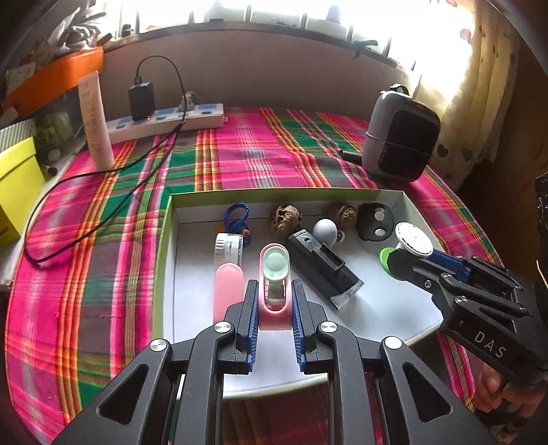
Estimate the distance between the camera and the white tray seen at column 164, row 246. [centimeters] A rough figure will do. -> 13
The pink gadget seen at column 275, row 281 and the spot at column 290, row 77: how much farther off is the second one in centimeters? A rough figure will do. -> 32
does the camera sit more than 10 centimetres from the spot at column 403, row 173
Return a boolean. -> True
